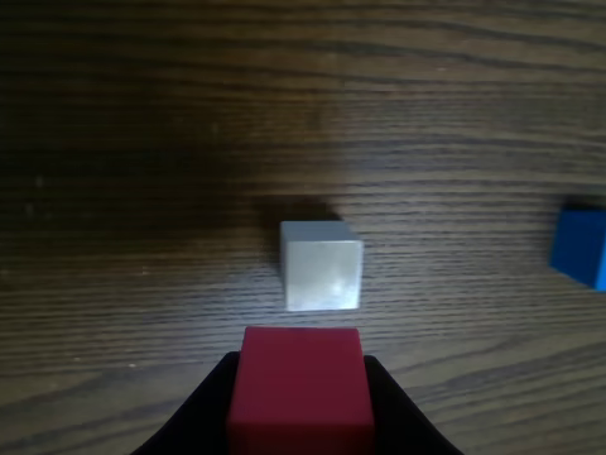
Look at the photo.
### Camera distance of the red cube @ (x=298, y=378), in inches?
~3.1 inches.

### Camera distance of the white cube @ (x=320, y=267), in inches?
~5.6 inches.

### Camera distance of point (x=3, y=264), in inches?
~5.9 inches.

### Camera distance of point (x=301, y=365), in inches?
~3.3 inches.

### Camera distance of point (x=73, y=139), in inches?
~5.6 inches.

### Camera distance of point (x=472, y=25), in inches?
~6.0 inches.

